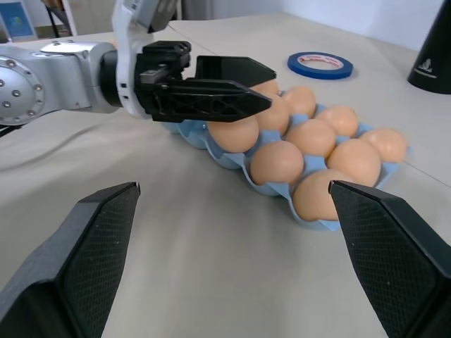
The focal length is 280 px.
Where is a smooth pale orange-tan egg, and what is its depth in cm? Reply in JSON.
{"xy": [277, 162], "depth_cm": 22.2}
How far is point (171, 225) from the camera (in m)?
0.223
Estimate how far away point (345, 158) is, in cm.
22.8
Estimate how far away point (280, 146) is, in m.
0.228
